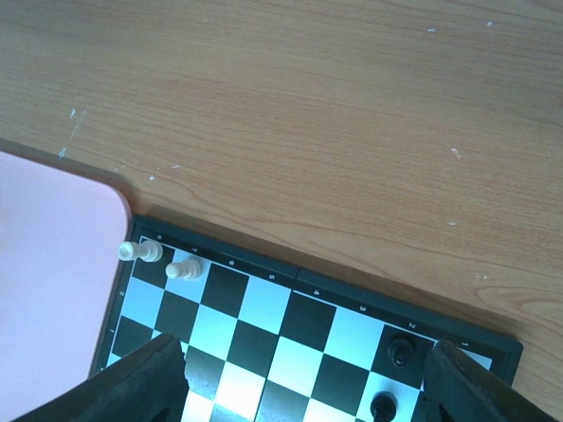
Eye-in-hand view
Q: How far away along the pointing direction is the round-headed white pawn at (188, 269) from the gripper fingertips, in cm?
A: Roughly 14.9 centimetres.
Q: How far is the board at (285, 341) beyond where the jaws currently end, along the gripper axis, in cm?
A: Roughly 12.1 centimetres.
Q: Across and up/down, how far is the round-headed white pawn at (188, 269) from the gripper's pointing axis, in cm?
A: Left by 8.5 centimetres, down by 6.8 centimetres.
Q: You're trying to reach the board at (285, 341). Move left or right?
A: Left.
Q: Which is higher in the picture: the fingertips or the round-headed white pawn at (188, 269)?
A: The round-headed white pawn at (188, 269).
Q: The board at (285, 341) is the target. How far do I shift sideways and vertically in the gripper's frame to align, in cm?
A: Left by 1.6 centimetres, down by 10.7 centimetres.
